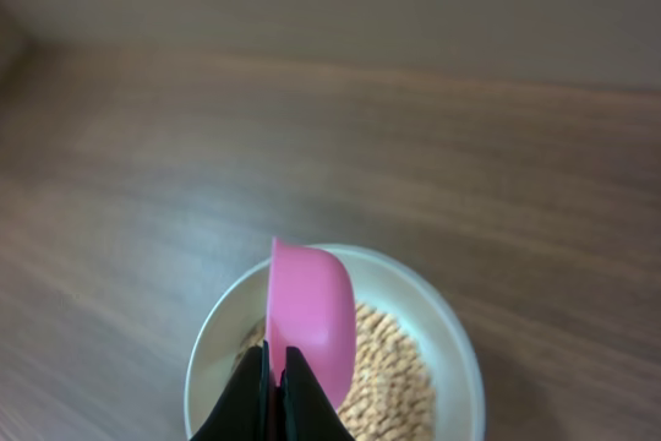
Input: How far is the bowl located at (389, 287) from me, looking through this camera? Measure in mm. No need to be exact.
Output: 256mm
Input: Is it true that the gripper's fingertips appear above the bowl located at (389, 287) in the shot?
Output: no
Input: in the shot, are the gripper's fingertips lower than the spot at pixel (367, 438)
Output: no
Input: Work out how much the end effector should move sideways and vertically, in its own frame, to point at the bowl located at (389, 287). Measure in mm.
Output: right by 73mm, down by 75mm
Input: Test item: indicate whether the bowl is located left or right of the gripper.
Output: right
